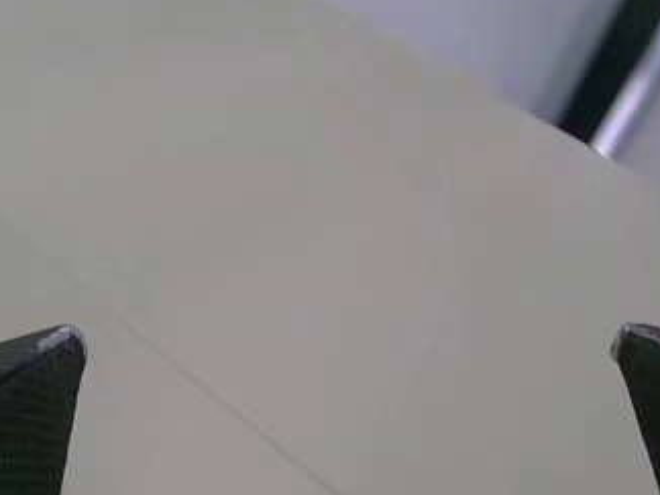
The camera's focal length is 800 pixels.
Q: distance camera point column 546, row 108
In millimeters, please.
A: roughly 851 millimeters
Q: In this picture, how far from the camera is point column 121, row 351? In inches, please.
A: roughly 12.2 inches
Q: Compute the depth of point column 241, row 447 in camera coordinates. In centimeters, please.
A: roughly 29.3 centimeters
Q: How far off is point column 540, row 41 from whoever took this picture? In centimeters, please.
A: roughly 83.2 centimeters
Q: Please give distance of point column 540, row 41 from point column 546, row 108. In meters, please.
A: roughly 0.069 meters
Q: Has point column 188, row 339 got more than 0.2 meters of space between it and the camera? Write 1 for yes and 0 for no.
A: 1
